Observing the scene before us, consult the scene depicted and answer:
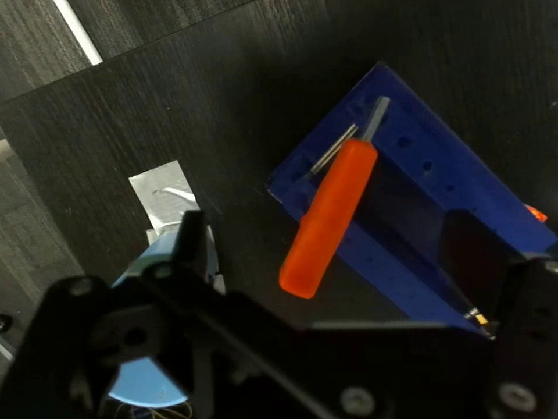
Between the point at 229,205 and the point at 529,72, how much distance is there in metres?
0.258

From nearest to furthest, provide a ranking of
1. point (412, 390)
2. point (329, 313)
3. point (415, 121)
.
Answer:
point (412, 390)
point (415, 121)
point (329, 313)

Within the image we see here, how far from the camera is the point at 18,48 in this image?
1.250m

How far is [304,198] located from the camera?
34.5cm

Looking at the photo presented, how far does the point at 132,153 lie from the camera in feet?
1.224

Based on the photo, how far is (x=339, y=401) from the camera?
6.8 cm

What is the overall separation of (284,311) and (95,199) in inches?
8.27

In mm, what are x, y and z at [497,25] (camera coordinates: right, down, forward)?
(160, -135, 324)

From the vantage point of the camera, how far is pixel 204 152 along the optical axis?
369 millimetres

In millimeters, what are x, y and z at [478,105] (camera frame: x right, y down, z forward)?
(155, -81, 343)

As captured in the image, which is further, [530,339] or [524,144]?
[524,144]

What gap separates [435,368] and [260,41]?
30.5cm

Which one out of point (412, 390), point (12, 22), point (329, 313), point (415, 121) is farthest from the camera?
point (12, 22)

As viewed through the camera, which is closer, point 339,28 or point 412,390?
point 412,390

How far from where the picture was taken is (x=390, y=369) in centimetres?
8.2

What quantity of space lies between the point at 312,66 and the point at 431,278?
192mm

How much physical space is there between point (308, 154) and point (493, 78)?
15.0cm

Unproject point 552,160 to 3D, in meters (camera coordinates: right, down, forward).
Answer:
(0.217, -0.039, 0.354)

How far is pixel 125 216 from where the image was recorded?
395 mm

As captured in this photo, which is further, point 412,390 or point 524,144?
point 524,144

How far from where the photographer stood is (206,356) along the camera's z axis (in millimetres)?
91

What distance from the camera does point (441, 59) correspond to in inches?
13.11

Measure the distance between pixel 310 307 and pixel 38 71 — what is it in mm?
1261
